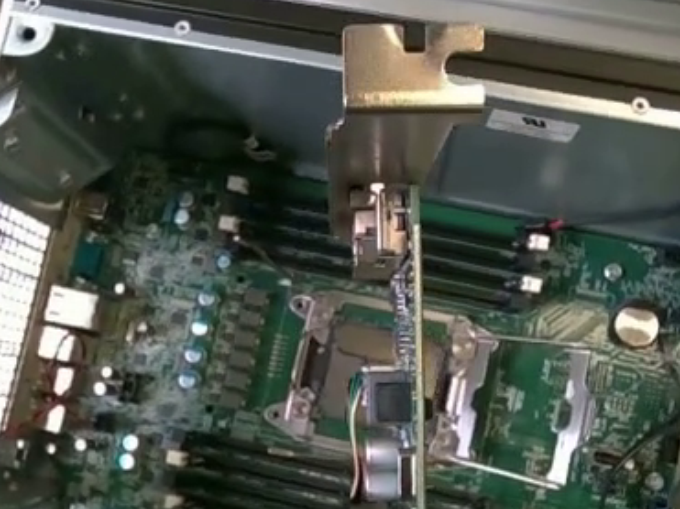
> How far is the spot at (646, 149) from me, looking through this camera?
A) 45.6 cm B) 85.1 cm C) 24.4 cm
C) 24.4 cm
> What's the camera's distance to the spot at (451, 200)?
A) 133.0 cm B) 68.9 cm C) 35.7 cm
C) 35.7 cm
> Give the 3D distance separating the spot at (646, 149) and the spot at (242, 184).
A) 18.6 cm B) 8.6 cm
A) 18.6 cm
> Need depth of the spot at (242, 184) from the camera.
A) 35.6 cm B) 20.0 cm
A) 35.6 cm
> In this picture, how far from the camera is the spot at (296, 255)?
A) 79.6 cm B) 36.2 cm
B) 36.2 cm
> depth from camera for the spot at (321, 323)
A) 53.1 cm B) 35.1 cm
B) 35.1 cm
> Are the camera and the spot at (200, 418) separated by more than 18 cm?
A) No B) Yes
B) Yes
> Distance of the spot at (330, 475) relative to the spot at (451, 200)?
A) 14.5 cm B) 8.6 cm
A) 14.5 cm
